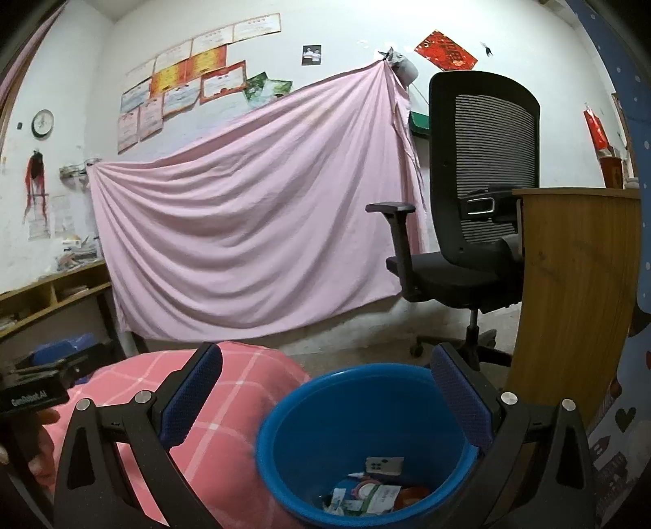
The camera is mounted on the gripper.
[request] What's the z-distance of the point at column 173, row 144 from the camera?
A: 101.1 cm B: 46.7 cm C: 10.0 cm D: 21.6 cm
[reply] A
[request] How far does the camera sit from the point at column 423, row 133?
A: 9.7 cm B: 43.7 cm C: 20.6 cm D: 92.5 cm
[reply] D
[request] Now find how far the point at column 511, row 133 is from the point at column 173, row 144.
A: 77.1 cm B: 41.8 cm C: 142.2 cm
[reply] C
